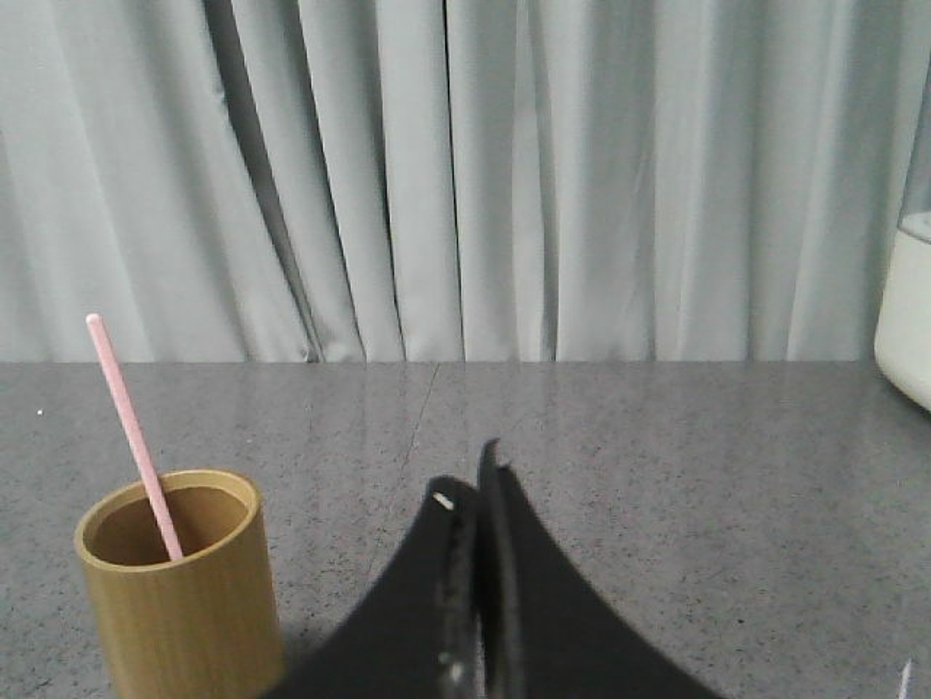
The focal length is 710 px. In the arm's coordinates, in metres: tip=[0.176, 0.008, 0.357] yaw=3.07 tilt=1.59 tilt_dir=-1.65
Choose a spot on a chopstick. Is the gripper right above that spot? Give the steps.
Chopstick: at (133, 436)
Where the gripper would land: below the image
Offset right in the image: about -0.173 m
Offset up in the image: about 0.221 m
Image right, in the arm's axes = (cos(yaw), sin(yaw)) = (cos(3.07), sin(3.07)) = (-0.997, 0.072)
Image up, in the arm's axes = (-sin(yaw), cos(yaw)) = (-0.072, -0.997)
Move = offset right * image right + offset up * image up = -0.173 * (-0.997, 0.072) + 0.221 * (-0.072, -0.997) = (0.157, -0.233) m
Goal = tip + move = (0.176, 0.008) + (0.157, -0.233) = (0.333, -0.225) m
Distance to move = sqrt(0.157^2 + (-0.233)^2) = 0.281 m
Lined up (within 0.02 m)? 0.281 >= 0.02, so no
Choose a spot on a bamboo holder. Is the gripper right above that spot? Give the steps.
Bamboo holder: at (184, 597)
Where the gripper would land: below the image
Offset right in the image: about -0.132 m
Offset up in the image: about 0.154 m
Image right, in the arm's axes = (cos(yaw), sin(yaw)) = (cos(3.07), sin(3.07)) = (-0.997, 0.072)
Image up, in the arm's axes = (-sin(yaw), cos(yaw)) = (-0.072, -0.997)
Move = offset right * image right + offset up * image up = -0.132 * (-0.997, 0.072) + 0.154 * (-0.072, -0.997) = (0.121, -0.163) m
Goal = tip + move = (0.176, 0.008) + (0.121, -0.163) = (0.297, -0.155) m
Distance to move = sqrt(0.121^2 + (-0.163)^2) = 0.203 m
Lined up (within 0.02 m)? 0.203 >= 0.02, so no
